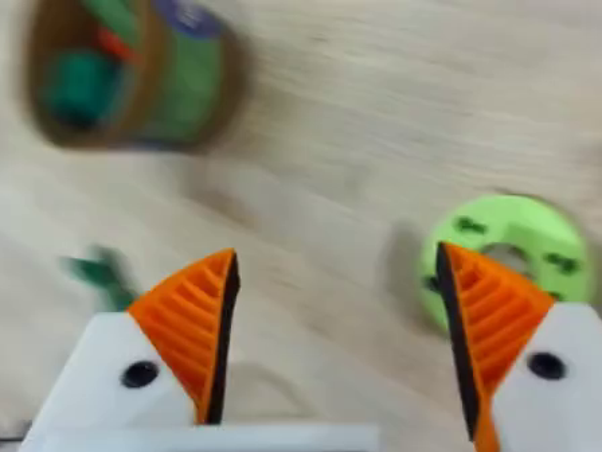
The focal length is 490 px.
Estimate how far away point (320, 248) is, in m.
0.351
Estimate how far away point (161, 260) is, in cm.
43.1
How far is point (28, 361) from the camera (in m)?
0.528
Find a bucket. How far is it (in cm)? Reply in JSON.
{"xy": [175, 105], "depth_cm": 33.7}
